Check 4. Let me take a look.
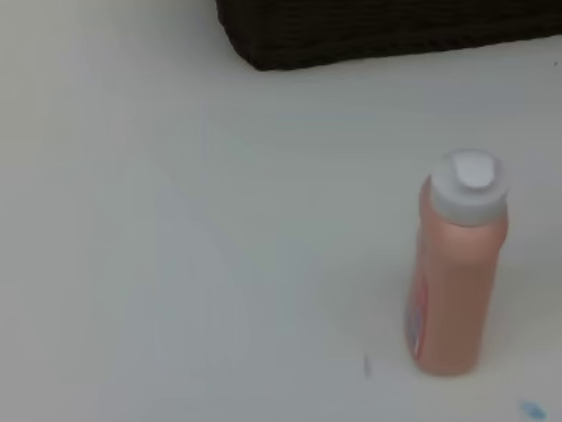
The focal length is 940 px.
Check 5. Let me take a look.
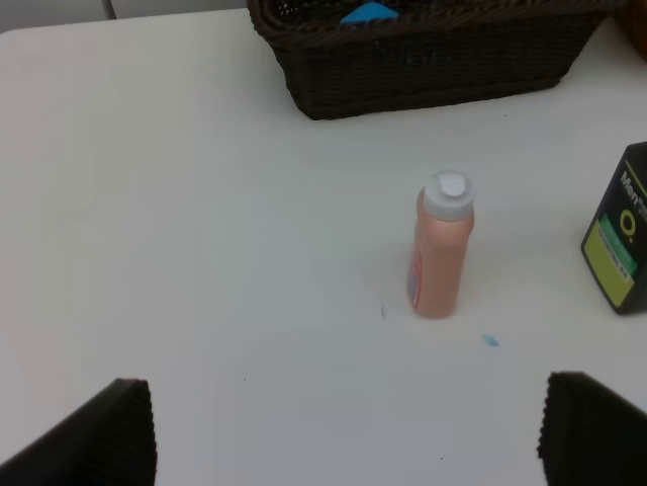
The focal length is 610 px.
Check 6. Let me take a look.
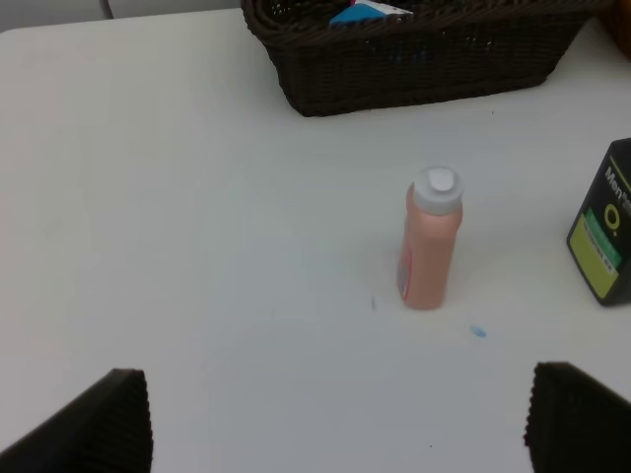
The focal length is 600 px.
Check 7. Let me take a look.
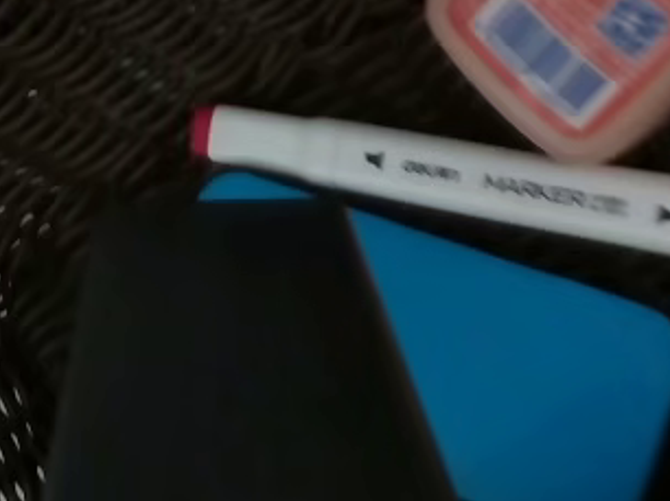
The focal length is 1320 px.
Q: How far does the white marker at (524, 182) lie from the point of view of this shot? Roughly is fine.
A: It's 285 mm away.
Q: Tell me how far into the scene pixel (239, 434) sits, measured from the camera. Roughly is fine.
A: Depth: 113 mm.
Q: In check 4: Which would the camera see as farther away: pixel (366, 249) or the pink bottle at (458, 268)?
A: Pixel (366, 249) is the more distant one.
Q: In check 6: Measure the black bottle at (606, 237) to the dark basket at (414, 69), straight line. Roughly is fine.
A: roughly 213 mm
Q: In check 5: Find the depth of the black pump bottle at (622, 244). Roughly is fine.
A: Its depth is about 388 mm.
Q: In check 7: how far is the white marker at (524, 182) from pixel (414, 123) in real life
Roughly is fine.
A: That's roughly 39 mm.
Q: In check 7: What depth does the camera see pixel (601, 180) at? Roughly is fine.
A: Roughly 281 mm.
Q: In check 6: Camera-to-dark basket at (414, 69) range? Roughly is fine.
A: Around 507 mm.
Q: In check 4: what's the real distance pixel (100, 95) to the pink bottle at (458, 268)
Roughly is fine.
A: ~283 mm
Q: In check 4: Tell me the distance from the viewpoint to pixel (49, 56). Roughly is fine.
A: Roughly 588 mm.
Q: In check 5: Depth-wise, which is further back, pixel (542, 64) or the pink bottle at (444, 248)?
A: It would be pixel (542, 64).
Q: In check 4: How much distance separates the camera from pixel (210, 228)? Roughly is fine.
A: Maybe 487 mm.
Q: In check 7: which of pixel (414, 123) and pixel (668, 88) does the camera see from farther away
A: Pixel (414, 123) sits farther back.
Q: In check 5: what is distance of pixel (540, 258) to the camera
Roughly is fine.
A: It's 452 mm away.
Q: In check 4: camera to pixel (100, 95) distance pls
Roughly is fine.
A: The depth is 561 mm.
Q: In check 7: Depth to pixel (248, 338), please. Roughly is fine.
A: Its depth is about 131 mm.
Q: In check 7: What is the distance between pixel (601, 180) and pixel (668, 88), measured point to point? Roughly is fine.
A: roughly 23 mm
